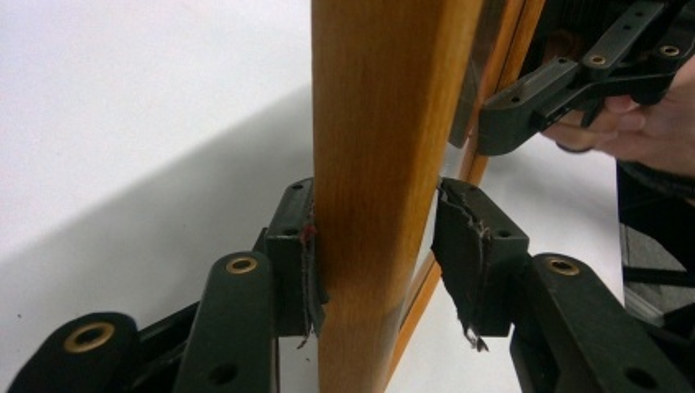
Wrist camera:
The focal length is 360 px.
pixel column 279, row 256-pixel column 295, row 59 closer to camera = pixel column 279, row 256
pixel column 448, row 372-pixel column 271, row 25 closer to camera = pixel column 448, row 372
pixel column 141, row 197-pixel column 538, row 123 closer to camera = pixel column 538, row 123
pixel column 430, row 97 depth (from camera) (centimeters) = 5.4
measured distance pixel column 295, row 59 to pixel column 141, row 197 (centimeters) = 16.5
